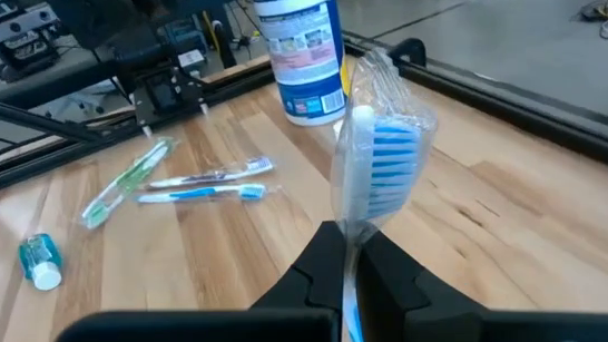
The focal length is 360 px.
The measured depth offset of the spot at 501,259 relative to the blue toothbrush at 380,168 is 20.7 cm.
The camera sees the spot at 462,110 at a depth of 48.2 cm.
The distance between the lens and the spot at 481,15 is 327.4 cm.
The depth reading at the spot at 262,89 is 70.3 cm.
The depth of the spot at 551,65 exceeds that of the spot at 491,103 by 184.6 cm.
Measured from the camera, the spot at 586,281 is 26.0 cm away.
